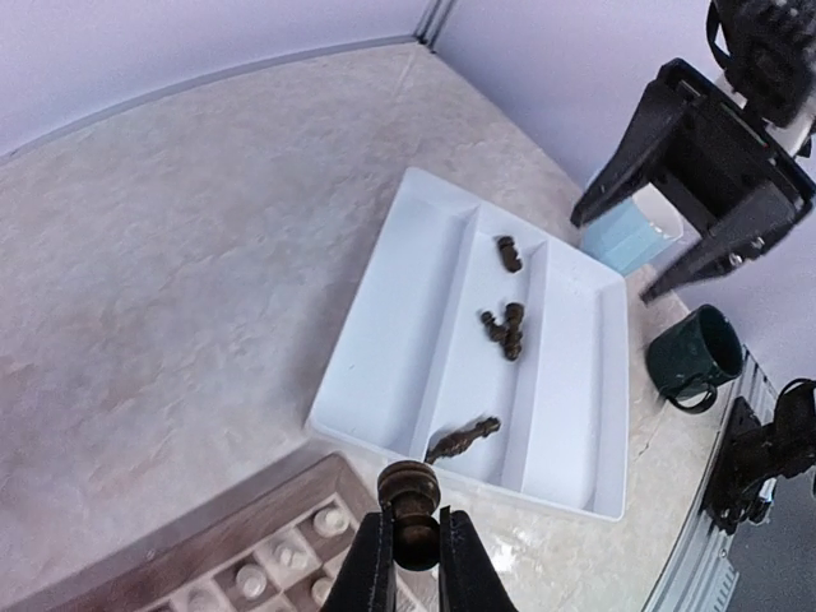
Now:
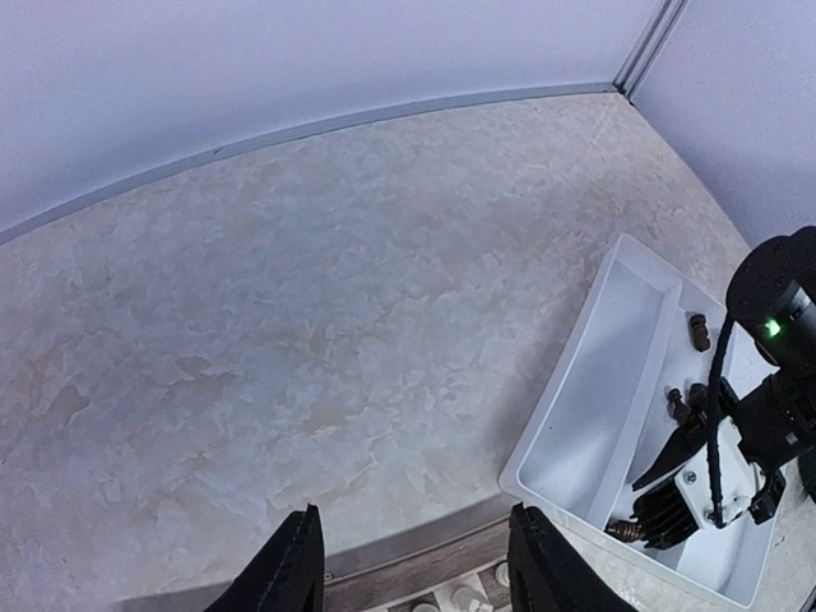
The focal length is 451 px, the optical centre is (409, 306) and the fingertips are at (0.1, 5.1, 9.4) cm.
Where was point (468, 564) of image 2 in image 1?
[283, 517]
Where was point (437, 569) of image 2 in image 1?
[252, 527]
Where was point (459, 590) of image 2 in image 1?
[280, 546]
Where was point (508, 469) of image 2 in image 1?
[312, 416]
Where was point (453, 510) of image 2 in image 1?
[263, 466]
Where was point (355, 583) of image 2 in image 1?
[172, 555]
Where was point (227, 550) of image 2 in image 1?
[57, 545]
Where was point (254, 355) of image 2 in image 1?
[50, 342]
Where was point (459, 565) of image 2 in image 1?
[273, 520]
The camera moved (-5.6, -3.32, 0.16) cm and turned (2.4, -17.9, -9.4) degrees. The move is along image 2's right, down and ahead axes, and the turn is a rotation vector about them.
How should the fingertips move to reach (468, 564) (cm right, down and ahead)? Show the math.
In image 1: (283, 517)
Lens distortion: too large to triangulate
Depth by eye ≈ 25.2 cm
Right of the camera ≈ 3.7 cm
Down from the camera ≈ 16.3 cm
From the fingertips = (right, down, depth) - fingertips = (3.7, 16.3, 25.2) - (0.1, 5.1, 9.4) = (3.6, 11.2, 15.8) cm
Between the fingers? no
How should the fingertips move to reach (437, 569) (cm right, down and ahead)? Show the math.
In image 1: (252, 527)
Lens distortion: too large to triangulate
Depth by eye ≈ 24.9 cm
Right of the camera ≈ 1.8 cm
Down from the camera ≈ 16.4 cm
From the fingertips = (right, down, depth) - fingertips = (1.8, 16.4, 24.9) - (0.1, 5.1, 9.4) = (1.7, 11.3, 15.5) cm
Between the fingers? no
